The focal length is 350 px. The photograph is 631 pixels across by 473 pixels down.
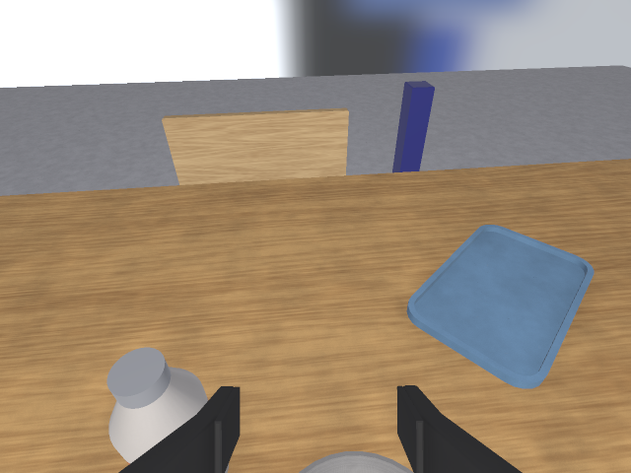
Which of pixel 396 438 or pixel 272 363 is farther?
pixel 272 363

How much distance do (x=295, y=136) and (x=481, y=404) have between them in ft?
4.172

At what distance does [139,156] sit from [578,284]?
2615mm

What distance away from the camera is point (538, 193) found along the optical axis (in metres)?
0.618

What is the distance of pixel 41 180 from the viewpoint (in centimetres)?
216.0

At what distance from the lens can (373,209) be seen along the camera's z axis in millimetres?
582

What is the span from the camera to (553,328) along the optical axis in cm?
38.2

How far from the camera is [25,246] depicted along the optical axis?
51.0cm

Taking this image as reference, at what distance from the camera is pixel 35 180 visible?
2161 mm

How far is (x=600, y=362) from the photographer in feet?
1.156

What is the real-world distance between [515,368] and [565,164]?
1.822 feet

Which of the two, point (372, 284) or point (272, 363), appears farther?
point (372, 284)

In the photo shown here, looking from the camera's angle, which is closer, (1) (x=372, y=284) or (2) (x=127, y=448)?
(2) (x=127, y=448)

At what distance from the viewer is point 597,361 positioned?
1.159 ft

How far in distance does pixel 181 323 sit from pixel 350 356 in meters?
0.193

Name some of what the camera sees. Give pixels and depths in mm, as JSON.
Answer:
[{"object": "tray", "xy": [503, 303], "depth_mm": 412}, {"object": "bottle", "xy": [150, 401], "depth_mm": 191}]

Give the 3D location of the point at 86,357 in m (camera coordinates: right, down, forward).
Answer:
(-0.239, 0.126, 0.362)

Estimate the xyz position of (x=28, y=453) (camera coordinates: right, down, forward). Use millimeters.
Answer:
(-239, 181, 290)
